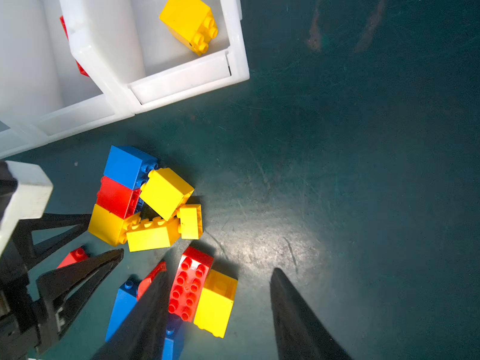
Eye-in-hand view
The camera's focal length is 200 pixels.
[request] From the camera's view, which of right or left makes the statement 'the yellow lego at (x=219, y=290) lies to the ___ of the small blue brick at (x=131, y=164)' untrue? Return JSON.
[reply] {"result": "left"}
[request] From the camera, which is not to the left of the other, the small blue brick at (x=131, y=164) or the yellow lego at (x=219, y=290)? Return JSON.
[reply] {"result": "the yellow lego"}
